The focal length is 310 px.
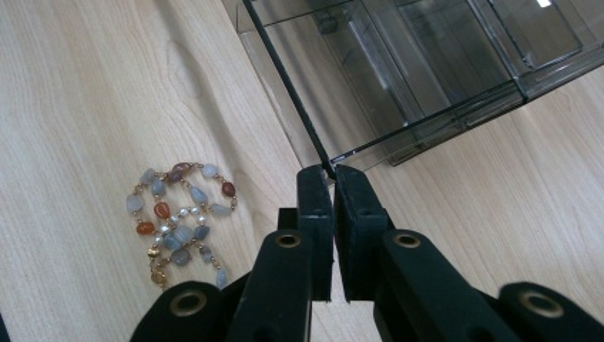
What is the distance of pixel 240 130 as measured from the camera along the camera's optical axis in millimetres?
199

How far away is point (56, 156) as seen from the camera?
0.567 ft

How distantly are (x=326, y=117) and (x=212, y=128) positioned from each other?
3.01 inches

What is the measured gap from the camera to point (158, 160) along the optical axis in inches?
7.25

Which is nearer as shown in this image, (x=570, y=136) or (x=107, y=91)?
(x=107, y=91)

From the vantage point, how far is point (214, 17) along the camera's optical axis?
0.213 metres

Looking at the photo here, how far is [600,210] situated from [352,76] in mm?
229

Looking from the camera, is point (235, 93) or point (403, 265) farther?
point (235, 93)

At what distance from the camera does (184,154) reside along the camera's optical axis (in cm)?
18.8

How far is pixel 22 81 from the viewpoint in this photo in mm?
178

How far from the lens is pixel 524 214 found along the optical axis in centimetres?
23.2

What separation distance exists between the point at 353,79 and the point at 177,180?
140 mm

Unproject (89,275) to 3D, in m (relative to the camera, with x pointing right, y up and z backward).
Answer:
(-0.113, -0.056, -0.164)

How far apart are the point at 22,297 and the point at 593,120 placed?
0.427 meters

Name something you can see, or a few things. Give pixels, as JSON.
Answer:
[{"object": "lid", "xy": [299, 113]}]

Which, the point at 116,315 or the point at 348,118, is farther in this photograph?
the point at 348,118

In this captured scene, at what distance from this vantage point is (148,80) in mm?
194

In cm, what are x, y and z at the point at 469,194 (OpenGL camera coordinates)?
(12.3, -1.7, -22.5)
